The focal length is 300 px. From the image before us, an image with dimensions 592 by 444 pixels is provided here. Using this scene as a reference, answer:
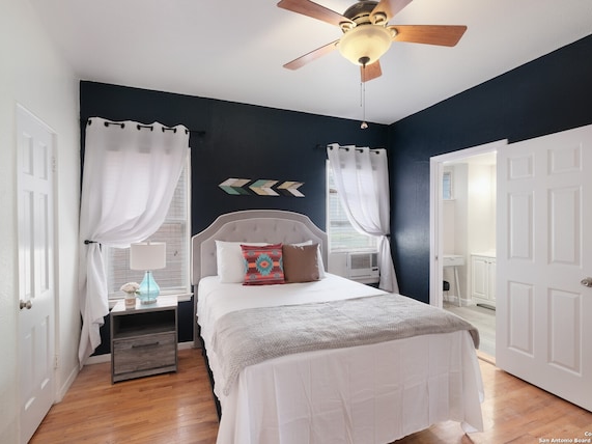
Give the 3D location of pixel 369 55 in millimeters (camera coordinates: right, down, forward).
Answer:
(415, -938, 1708)

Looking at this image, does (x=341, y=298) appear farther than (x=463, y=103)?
No

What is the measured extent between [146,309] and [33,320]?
85 cm

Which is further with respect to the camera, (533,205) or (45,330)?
(533,205)

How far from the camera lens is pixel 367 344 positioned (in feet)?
5.59

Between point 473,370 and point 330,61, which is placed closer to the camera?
point 473,370

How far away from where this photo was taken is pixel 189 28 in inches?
85.5

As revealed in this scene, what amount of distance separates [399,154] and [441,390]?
3.13 metres

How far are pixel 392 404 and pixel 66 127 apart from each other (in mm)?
3294

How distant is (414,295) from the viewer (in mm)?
4009

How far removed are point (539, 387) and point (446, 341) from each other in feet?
4.70

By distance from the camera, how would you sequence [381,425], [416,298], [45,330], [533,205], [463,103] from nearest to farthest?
[381,425] < [45,330] < [533,205] < [463,103] < [416,298]

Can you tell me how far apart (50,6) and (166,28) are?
689 millimetres

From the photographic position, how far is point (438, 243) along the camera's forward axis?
368 centimetres

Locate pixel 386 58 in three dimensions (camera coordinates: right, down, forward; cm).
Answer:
(77, -139, 257)

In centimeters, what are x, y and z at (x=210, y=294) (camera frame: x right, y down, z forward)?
(-74, 63, 263)

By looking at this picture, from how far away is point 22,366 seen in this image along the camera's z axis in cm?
182

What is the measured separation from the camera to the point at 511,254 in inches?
110

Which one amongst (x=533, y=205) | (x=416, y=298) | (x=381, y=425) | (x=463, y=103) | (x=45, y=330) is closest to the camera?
(x=381, y=425)

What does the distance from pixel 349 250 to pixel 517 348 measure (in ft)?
6.74

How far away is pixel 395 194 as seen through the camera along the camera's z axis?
4.31m

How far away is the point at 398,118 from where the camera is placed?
4.17 m

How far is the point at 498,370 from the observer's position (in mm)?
2868
